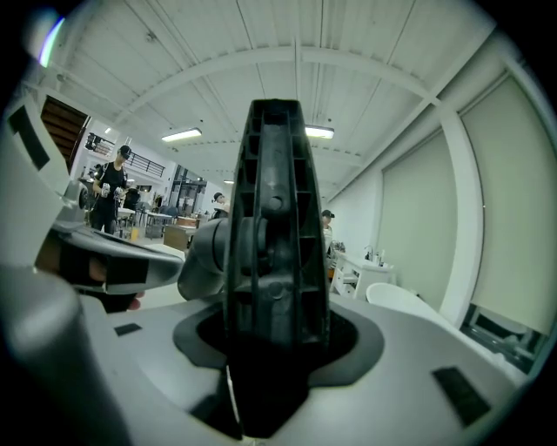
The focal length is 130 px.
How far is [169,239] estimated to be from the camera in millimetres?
1889

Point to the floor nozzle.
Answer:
(278, 227)

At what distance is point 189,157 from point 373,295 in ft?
18.210

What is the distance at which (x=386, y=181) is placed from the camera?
6.775ft

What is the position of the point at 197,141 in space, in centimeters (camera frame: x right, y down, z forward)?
(-216.8, -221.1, 283.4)

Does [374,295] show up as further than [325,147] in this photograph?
No

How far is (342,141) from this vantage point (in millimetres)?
2220

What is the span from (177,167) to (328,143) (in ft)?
19.150

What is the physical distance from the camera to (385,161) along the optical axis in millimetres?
1959

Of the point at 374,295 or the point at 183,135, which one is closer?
the point at 374,295

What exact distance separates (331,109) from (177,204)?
571.8 cm

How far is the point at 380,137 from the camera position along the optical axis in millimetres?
1752

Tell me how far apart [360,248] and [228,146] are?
3.868 m

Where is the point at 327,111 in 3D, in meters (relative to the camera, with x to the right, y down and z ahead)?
(0.739, -1.741, 1.582)

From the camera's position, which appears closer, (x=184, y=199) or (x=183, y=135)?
(x=183, y=135)

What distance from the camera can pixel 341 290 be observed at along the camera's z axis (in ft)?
6.096

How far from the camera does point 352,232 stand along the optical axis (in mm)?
3029

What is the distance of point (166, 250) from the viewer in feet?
4.251
